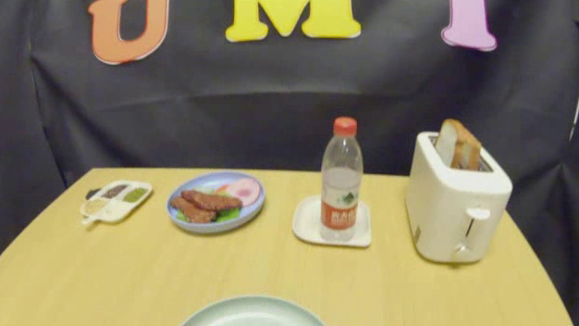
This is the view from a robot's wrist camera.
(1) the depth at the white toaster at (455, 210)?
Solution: 364 mm
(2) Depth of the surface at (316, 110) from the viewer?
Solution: 770 mm
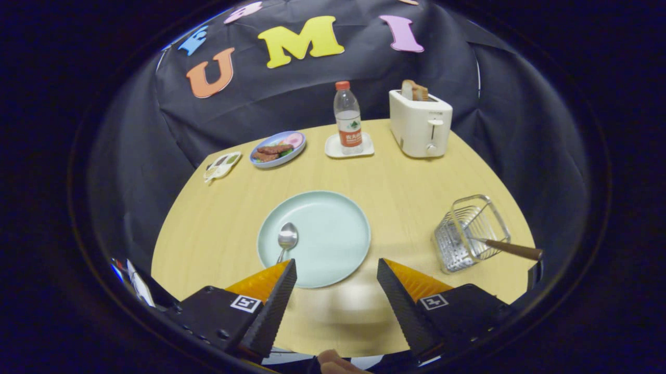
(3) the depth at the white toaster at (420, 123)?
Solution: 318 mm
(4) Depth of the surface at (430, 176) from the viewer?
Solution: 359 mm
